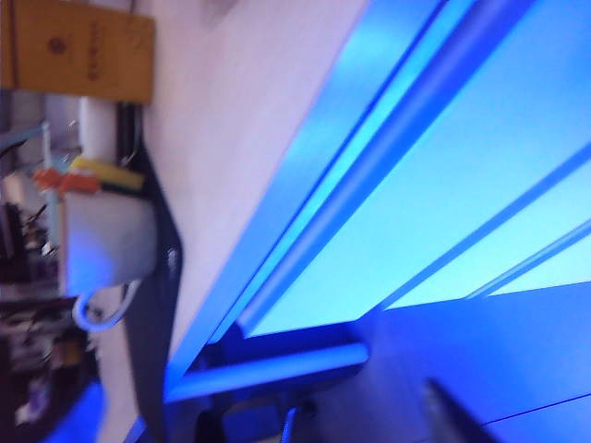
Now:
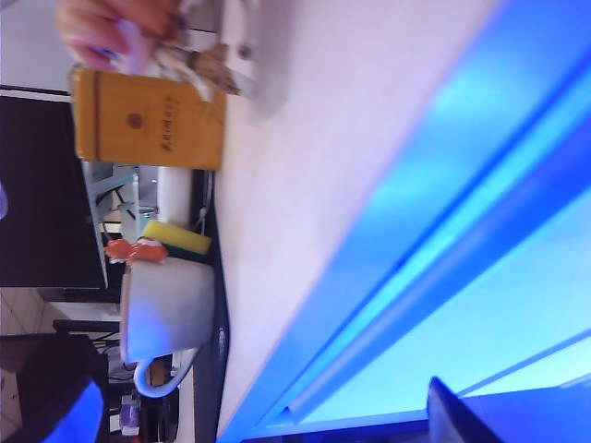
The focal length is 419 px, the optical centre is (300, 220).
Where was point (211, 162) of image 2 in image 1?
[141, 93]
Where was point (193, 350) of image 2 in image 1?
[136, 282]
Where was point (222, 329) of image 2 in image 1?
[171, 249]
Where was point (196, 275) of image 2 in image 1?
[134, 208]
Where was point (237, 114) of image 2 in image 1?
[176, 32]
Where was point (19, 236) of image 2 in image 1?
out of view
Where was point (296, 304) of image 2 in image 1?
[276, 161]
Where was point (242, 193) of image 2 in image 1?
[190, 106]
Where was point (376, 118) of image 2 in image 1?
out of view
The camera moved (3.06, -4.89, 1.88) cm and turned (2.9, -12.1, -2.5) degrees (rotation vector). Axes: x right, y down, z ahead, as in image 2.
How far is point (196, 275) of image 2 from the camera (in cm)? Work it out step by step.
Match in image 1: (134, 208)
Lens distortion: small
Corrected for the turn = (134, 208) rotated by (-2.9, 12.1, 2.5) degrees = (230, 224)
Disparity in y = 224 - 275 = -51 px
Pixels from centre = 224 - 220 = 4 px
Depth = (focal length * move down - pixels from centre * move ahead) / disparity = (419 * (-4.89) - 4 * 1.88) / (-51) = (-2048.91 - 7.52) / (-51) = -2056.43 / (-51) = 40.3 cm
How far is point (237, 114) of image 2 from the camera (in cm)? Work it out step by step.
Match in image 1: (176, 32)
Lens distortion: small
Corrected for the turn = (176, 32) rotated by (-2.9, 12.1, 2.5) degrees = (277, 60)
Disparity in y = 60 - 114 = -54 px
Pixels from centre = 60 - 220 = -160 px
Depth = (focal length * move down - pixels from centre * move ahead) / disparity = (419 * (-4.89) - (-160) * 1.88) / (-54) = (-2048.91 - (-300.8)) / (-54) = -1748.11 / (-54) = 32.4 cm
